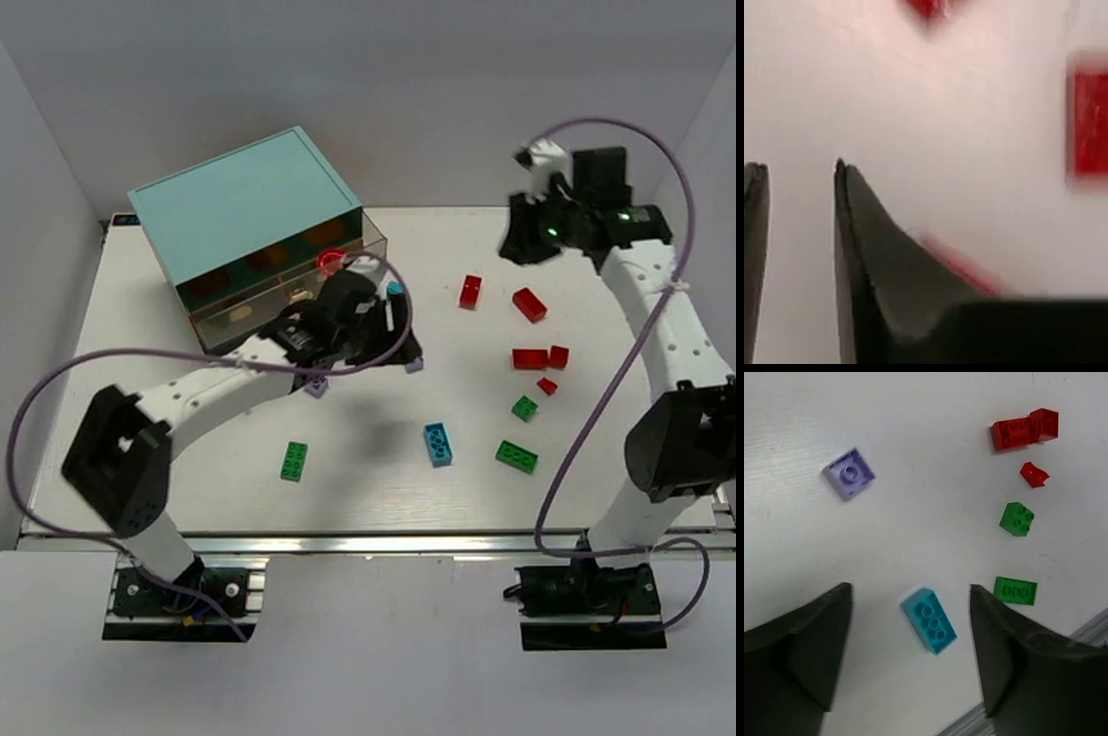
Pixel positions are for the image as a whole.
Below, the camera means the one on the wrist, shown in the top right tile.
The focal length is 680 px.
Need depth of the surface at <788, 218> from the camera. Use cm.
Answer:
39.6 cm from the camera.
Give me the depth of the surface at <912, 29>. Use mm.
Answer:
Roughly 389 mm from the viewpoint.
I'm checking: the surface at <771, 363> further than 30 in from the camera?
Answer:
No.
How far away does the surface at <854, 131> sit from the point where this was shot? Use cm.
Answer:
It's 39.3 cm away.
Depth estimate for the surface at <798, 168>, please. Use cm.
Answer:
39.4 cm or so.
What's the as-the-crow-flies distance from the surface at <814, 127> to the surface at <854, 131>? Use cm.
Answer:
Around 2.3 cm.
